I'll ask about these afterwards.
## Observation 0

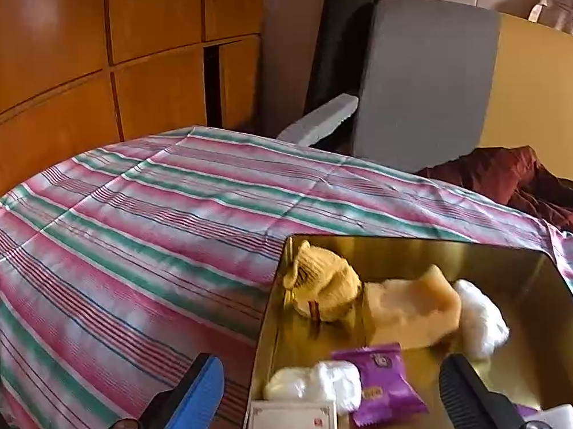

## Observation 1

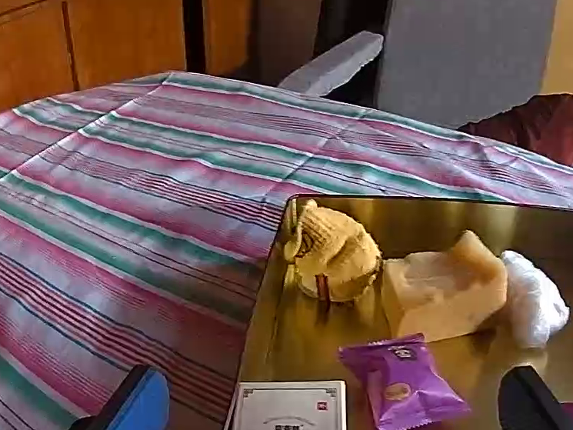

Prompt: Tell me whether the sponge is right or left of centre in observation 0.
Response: Right.

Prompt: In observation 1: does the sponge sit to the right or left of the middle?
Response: Right.

